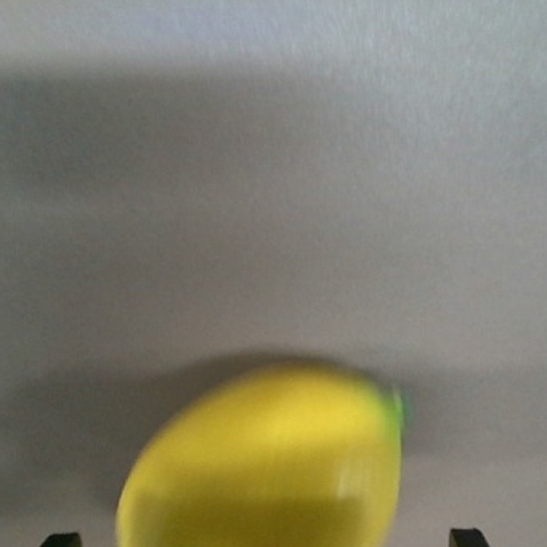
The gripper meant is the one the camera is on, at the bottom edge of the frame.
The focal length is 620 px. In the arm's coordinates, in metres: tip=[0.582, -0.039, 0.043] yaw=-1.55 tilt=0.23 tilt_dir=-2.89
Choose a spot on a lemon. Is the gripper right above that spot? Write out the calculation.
Lemon: at (260, 520)
Where the gripper would land: (267, 517)
Gap right in the picture ≈ -0.002 m
Gap up in the picture ≈ -0.001 m
Picture right, in the arm's axes = (cos(yaw), sin(yaw)) = (cos(-1.55), sin(-1.55)) = (0.021, -1.000)
Picture up, in the arm's axes = (-sin(yaw), cos(yaw)) = (1.000, 0.021)
Move = gap right * picture right + gap up * picture up = -0.002 * (0.021, -1.000) + (-0.001) * (1.000, 0.021) = (-0.001, 0.002) m
New position = tip + move = (0.582, -0.039) + (-0.001, 0.002) = (0.581, -0.037) m
Length of the move = sqrt((-0.001)^2 + 0.002^2) = 0.002 m
Lined up (within 0.02 m)? 0.002 < 0.02, so yes
